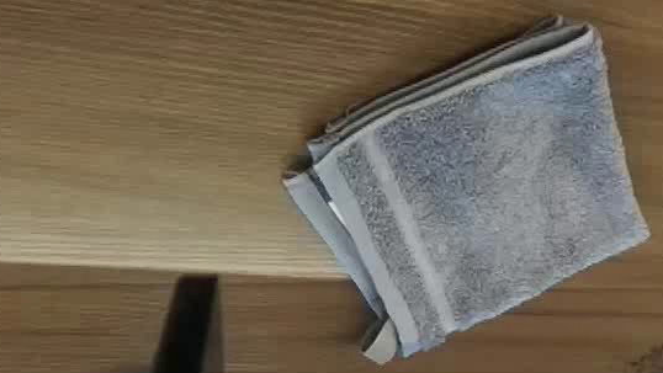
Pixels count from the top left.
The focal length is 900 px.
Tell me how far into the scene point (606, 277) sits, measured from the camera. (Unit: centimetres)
Roughly 59.5 cm.
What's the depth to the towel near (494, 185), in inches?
Roughly 20.5 in.
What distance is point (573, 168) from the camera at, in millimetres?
Roughly 527 mm.
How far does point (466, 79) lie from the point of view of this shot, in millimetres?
Roughly 482 mm.
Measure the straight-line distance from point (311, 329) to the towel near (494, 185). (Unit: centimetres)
Roughly 14.6 cm.
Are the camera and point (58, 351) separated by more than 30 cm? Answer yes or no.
Yes.
